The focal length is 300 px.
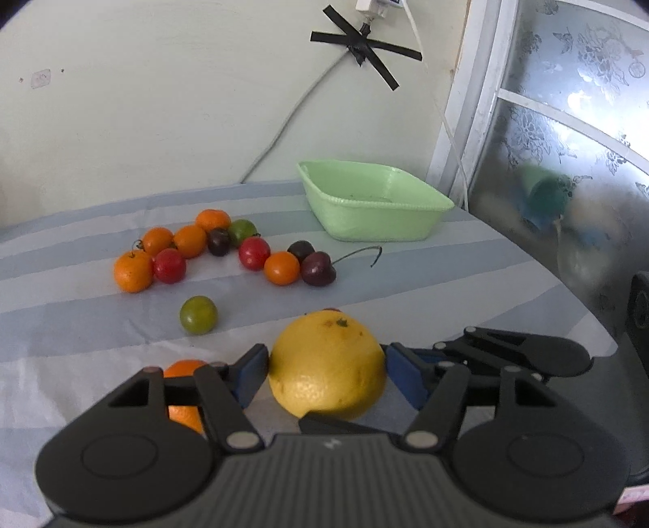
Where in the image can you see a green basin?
(377,203)

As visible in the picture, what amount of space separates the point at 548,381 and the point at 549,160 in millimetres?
500

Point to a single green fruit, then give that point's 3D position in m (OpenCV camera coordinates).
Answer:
(198, 320), at (-0.091, 0.027, 0.190)

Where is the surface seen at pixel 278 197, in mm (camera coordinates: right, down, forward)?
(-78, -118, 417)

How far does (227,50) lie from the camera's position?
30.9 centimetres

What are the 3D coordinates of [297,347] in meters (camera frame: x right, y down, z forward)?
(-0.016, 0.030, 0.133)

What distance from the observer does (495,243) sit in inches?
16.08

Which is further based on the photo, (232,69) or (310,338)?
(232,69)

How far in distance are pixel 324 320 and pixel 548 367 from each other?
130mm

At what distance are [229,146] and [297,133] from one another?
0.113 meters

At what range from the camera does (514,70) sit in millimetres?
416

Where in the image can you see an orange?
(184, 416)

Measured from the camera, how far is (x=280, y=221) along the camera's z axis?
0.354 m

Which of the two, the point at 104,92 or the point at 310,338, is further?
the point at 104,92

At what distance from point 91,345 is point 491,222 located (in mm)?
703

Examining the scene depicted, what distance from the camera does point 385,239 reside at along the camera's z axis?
0.336m

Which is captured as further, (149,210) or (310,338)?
(149,210)

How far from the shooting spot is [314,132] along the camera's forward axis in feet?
1.510

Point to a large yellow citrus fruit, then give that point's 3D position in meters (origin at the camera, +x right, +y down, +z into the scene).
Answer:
[327, 366], at (-0.002, 0.036, 0.125)

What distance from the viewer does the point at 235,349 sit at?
199mm

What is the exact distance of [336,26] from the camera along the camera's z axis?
0.347m
